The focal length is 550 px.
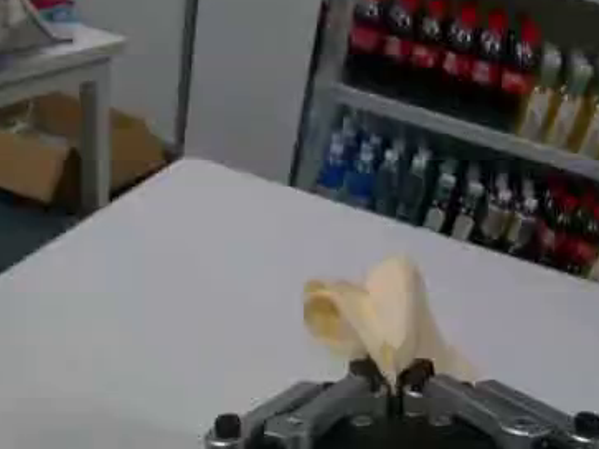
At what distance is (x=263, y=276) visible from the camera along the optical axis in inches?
18.74

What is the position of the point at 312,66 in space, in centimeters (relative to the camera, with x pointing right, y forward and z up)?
(3.2, 121.5, 34.9)

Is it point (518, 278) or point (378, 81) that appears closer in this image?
point (518, 278)

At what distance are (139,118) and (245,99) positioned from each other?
1.493 feet

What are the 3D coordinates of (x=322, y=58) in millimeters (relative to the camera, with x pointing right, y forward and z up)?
(58, 1297, 392)

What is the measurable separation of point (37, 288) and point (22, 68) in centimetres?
57.4

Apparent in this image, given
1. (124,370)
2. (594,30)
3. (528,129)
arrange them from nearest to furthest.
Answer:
(124,370), (528,129), (594,30)

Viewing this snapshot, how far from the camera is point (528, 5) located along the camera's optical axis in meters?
1.381

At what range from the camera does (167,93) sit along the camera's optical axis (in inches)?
84.64

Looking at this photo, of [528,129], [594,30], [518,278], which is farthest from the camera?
[594,30]

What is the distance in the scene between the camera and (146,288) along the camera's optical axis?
0.437 m

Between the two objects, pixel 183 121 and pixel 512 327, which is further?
pixel 183 121

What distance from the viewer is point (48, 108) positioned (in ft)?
7.349

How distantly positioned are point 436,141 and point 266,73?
77.6cm

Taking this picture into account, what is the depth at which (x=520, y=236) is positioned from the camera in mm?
1320

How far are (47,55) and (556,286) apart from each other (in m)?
0.840

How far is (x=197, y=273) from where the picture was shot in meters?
0.465

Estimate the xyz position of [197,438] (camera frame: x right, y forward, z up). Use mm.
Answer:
(-59, 324, -125)

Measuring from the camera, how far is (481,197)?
4.347 feet

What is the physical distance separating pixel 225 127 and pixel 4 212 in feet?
2.599

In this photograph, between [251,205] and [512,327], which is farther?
[251,205]

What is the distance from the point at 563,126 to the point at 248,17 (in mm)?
1176

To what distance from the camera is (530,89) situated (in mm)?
1203
